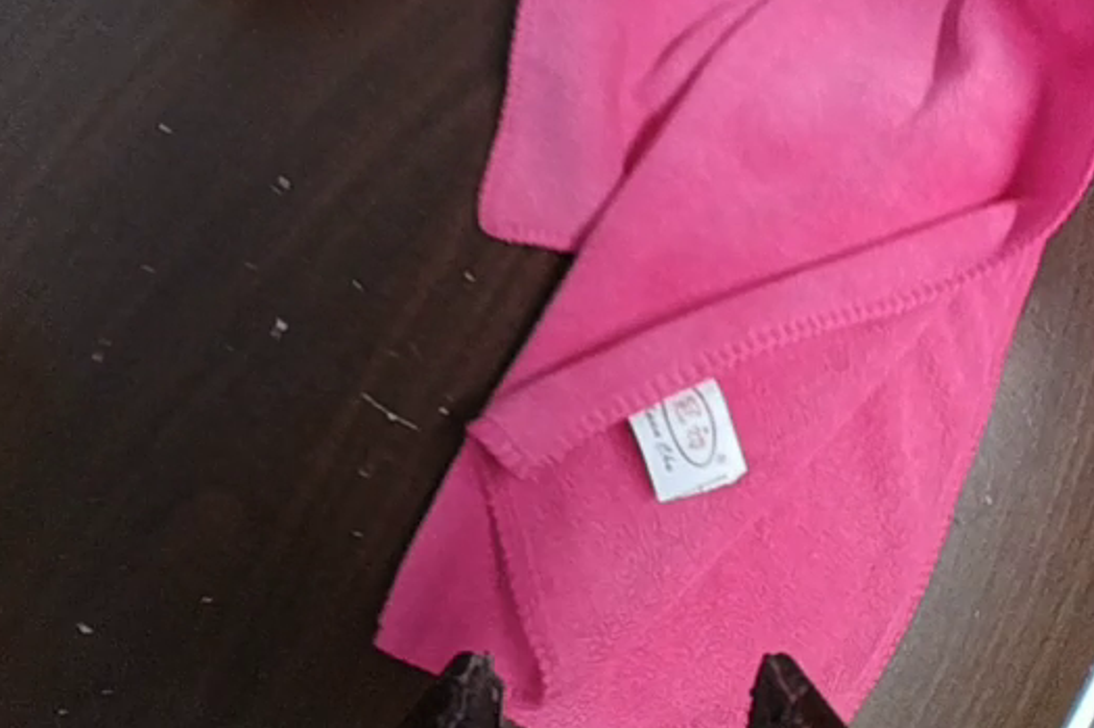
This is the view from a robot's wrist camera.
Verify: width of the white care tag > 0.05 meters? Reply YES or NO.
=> NO.
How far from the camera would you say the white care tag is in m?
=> Approx. 0.178 meters.
